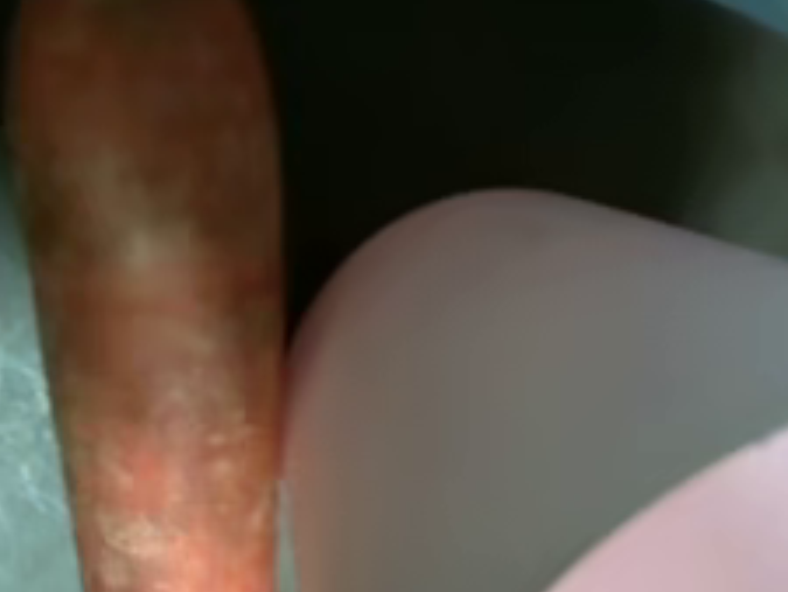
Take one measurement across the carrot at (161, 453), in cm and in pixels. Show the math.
Actual span ≈ 2.4 cm
Edges: (63, 470), (277, 435)
Apparent span = sqrt((277 - 63)^2 + (470 - 435)^2) = 217 px
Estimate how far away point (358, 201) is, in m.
0.15
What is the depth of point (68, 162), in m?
0.11
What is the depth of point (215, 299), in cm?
11.7
